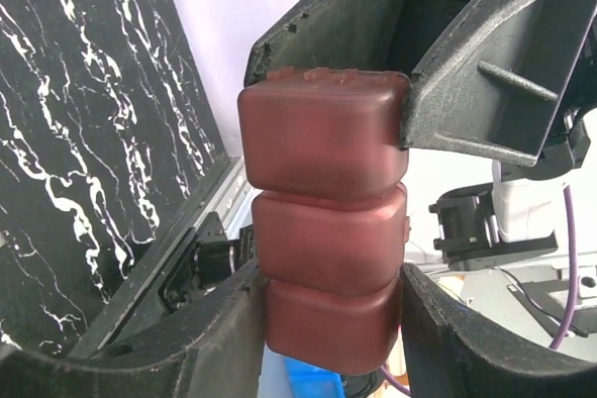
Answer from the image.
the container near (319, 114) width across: 4cm
